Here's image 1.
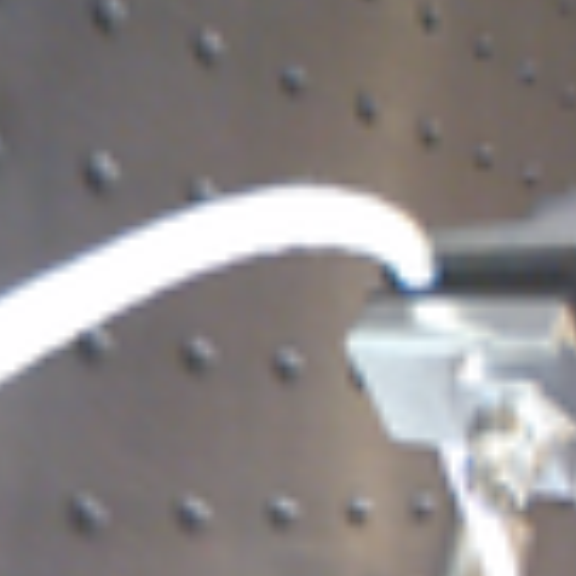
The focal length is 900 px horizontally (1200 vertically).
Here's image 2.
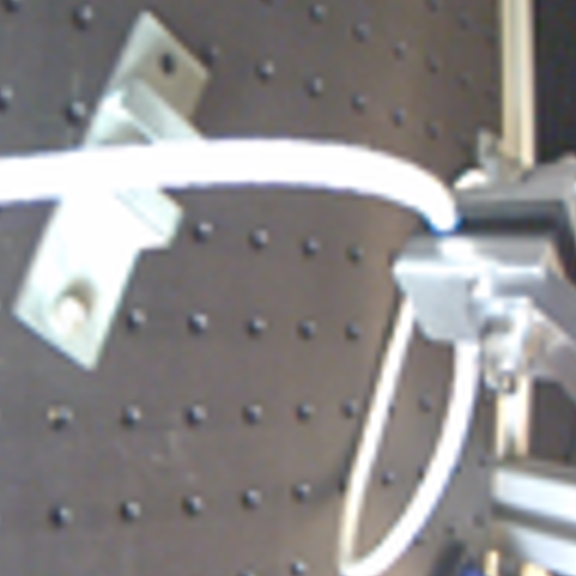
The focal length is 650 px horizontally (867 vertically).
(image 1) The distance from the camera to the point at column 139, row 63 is 17 centimetres.
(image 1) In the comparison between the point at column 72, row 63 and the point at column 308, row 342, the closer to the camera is the point at column 72, row 63.
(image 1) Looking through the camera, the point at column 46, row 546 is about 15 centimetres away.
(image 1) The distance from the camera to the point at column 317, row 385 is 20 centimetres.
